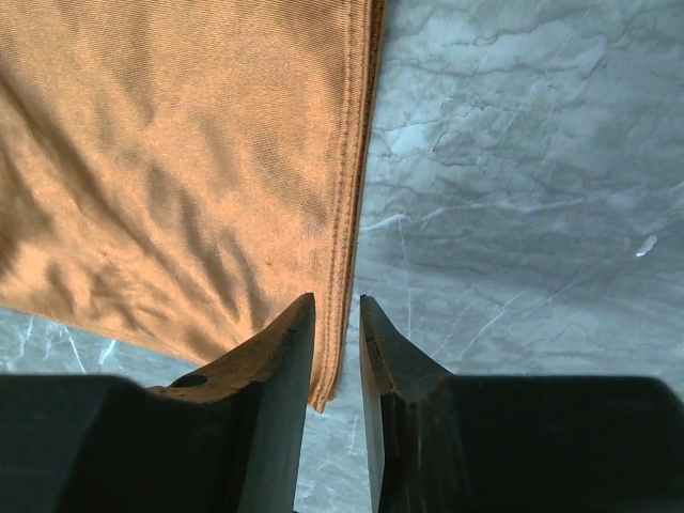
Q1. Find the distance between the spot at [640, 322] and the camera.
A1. roughly 15.6 cm

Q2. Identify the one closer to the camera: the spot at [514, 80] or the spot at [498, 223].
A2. the spot at [514, 80]

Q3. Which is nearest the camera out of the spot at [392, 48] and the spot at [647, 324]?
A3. the spot at [392, 48]

